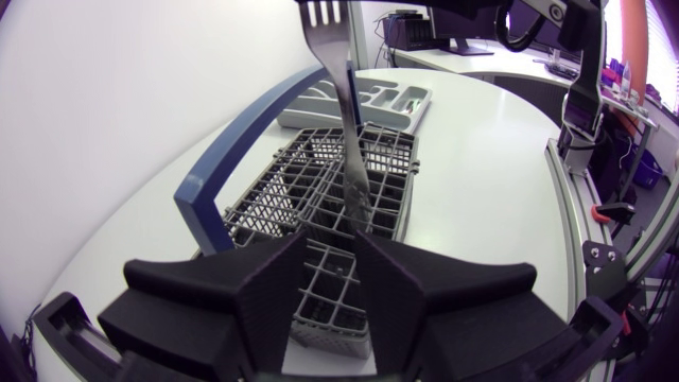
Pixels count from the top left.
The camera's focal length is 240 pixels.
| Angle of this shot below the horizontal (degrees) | 42 |
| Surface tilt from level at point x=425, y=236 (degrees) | 0 |
